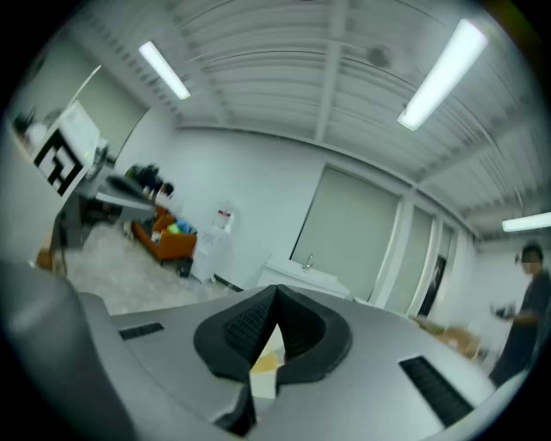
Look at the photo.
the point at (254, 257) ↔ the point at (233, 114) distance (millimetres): 2667
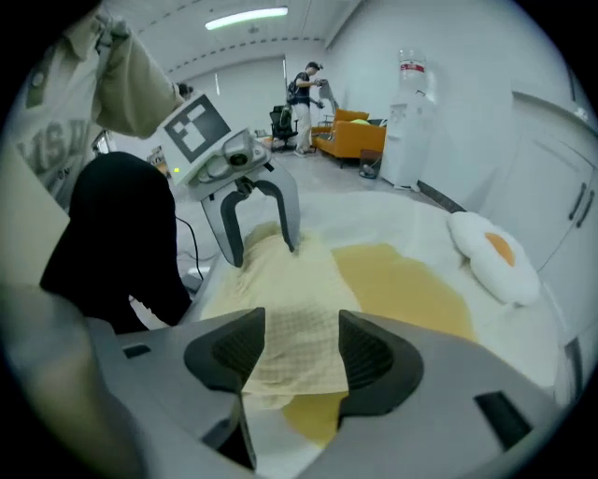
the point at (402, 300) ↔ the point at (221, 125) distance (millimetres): 330
